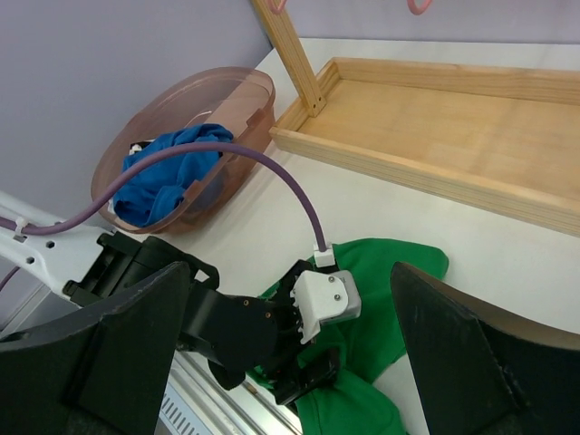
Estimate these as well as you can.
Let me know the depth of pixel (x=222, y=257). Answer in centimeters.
Close to 64.0 cm.
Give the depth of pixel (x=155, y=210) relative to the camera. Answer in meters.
Depth: 0.610 m.
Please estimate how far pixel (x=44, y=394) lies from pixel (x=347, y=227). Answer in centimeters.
Roughly 52.7 cm.
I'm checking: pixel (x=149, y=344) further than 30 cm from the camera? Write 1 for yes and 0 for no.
0
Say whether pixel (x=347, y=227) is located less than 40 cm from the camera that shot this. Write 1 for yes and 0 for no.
0
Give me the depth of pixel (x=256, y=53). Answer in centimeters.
103.1 cm from the camera.
